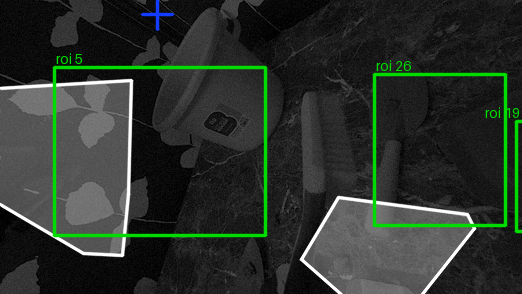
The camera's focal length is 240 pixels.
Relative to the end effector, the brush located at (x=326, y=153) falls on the right.
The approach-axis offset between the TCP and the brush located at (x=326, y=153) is 2.2in.
